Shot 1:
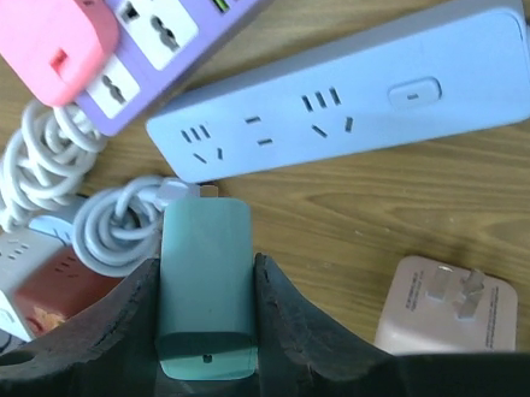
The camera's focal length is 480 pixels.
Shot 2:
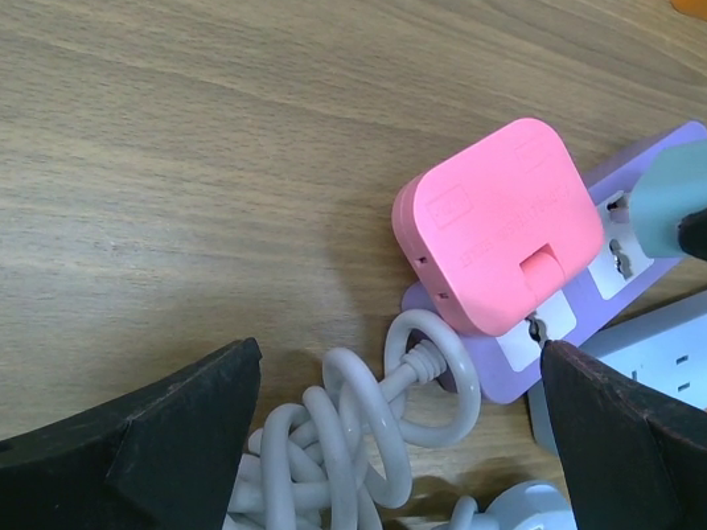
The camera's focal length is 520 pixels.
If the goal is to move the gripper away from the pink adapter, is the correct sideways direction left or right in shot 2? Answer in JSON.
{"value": "left"}
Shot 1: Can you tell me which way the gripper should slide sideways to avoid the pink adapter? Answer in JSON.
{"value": "right"}
